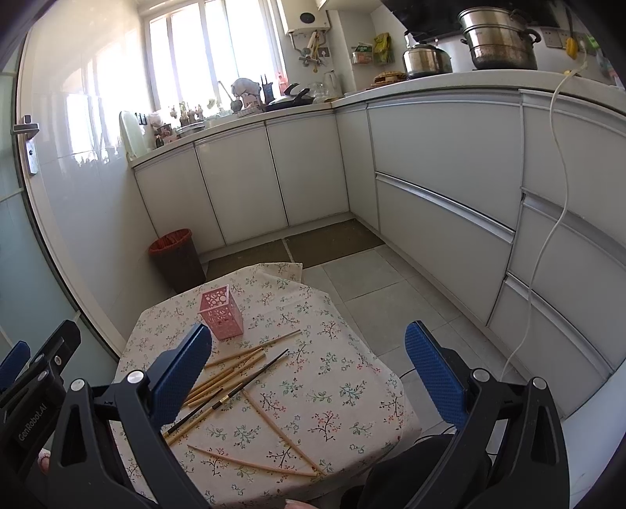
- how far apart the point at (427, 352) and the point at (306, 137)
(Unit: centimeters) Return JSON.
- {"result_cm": 136.8}
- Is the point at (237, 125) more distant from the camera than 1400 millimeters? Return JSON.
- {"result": false}
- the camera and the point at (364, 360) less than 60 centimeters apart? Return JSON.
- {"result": true}
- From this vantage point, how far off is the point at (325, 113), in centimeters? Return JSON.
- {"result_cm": 119.9}
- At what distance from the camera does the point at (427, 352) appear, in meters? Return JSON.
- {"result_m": 0.090}
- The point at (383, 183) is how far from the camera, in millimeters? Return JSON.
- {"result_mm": 1005}
